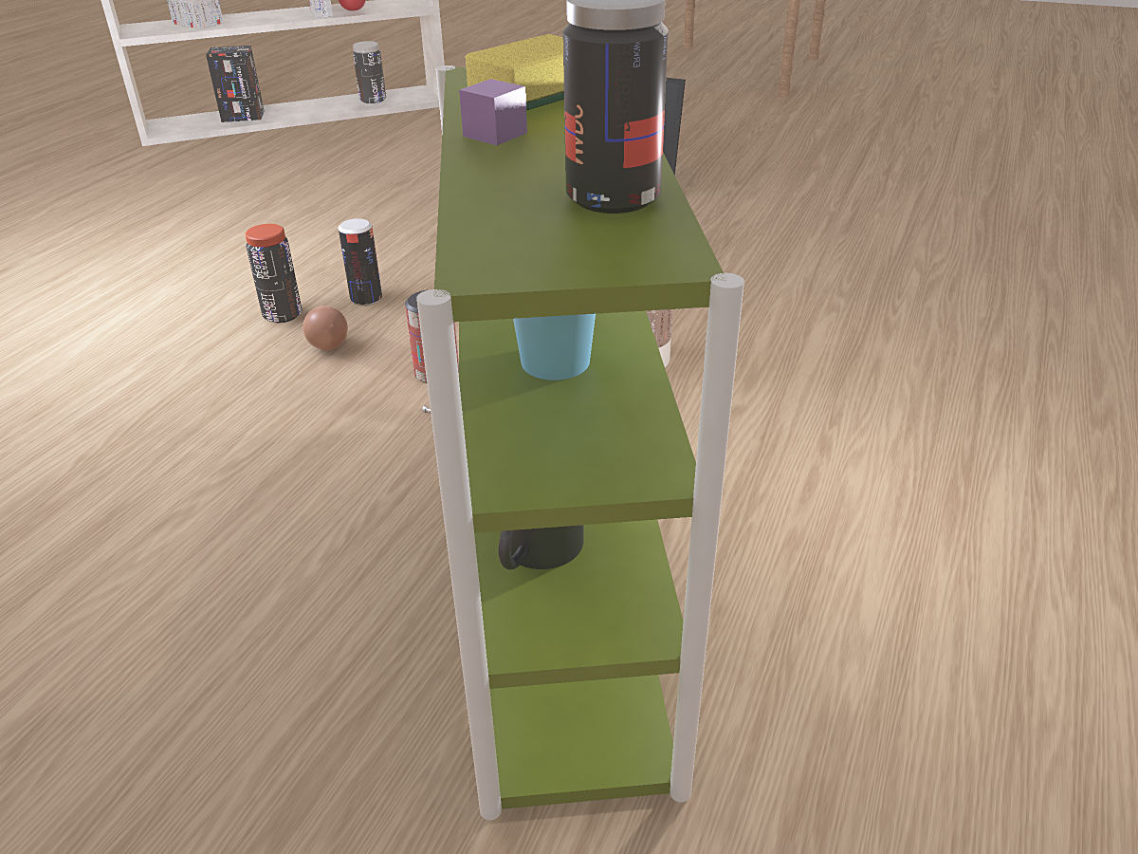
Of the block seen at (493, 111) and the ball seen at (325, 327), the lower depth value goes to the block.
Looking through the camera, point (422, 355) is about 4.4 feet away.
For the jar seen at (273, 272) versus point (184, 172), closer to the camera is the jar seen at (273, 272).
